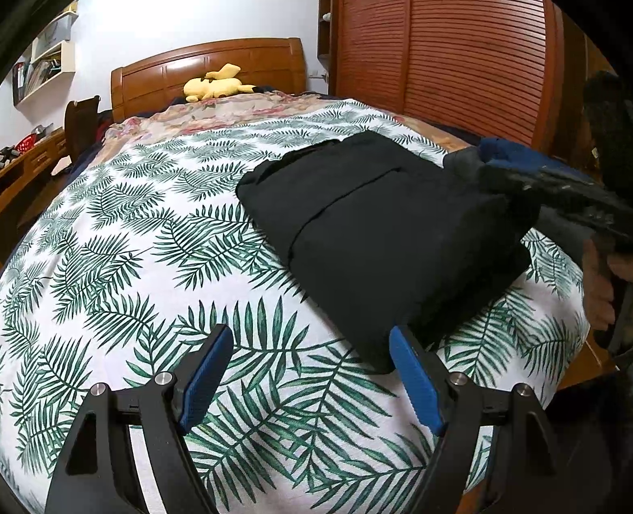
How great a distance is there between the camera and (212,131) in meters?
0.763

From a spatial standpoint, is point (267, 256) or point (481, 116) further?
point (481, 116)

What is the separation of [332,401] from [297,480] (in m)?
0.059

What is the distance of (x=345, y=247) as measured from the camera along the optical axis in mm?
187

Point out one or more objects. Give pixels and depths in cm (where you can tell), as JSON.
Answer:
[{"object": "wooden headboard", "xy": [207, 62]}, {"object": "black garment", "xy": [378, 236], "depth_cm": 18.2}, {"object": "slatted wardrobe", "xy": [439, 54]}, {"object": "leaf-print bedspread", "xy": [134, 244], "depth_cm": 27.9}, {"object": "yellow plush toy", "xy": [216, 86], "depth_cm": 120.9}]

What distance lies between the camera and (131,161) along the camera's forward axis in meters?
0.571

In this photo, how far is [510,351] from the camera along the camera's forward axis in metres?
0.159

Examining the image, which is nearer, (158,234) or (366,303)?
(366,303)

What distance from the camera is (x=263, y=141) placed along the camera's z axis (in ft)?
2.012

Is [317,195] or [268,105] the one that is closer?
[317,195]

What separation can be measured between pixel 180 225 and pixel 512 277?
405 mm

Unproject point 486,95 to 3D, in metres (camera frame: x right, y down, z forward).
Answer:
(0.589, -0.566, 0.580)

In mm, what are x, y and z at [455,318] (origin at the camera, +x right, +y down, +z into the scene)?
(110, 47, 171)

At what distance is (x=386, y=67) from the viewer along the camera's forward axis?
96.1 centimetres

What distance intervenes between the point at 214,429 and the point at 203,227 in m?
0.254

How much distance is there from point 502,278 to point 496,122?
30.35 inches

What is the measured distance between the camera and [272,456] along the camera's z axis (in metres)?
0.113

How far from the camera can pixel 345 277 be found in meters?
0.177
